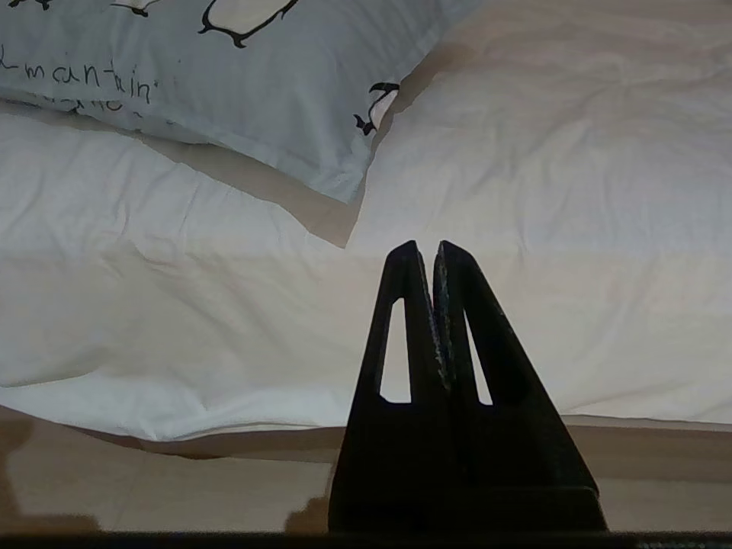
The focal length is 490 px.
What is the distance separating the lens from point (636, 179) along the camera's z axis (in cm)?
40.6

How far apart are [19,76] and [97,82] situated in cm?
9.2

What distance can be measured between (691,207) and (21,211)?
1.915 feet

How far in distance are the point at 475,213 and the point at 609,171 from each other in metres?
0.126

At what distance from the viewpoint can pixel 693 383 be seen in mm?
454

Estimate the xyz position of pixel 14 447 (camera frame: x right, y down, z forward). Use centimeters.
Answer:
(-61.5, 30.4, 89.5)

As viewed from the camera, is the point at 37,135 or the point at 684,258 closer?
the point at 684,258

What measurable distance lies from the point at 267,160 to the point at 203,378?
0.925 feet

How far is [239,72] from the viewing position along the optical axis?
376 mm

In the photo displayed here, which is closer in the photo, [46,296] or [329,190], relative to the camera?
[329,190]

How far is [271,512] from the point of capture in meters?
0.781

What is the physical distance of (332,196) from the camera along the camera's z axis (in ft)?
1.140

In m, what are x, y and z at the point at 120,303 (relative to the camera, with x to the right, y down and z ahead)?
(-0.233, 0.027, 0.481)

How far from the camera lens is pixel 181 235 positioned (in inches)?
17.00

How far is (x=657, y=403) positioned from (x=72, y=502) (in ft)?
2.862

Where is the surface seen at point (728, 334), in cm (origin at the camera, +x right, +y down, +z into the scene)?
(32.0, 5.3, 41.3)

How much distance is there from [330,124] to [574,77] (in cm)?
35.5

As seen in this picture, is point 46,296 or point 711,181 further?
point 46,296

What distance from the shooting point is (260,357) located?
0.505 metres

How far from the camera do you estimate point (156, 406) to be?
0.565 meters

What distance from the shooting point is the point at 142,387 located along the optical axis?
1.852 feet
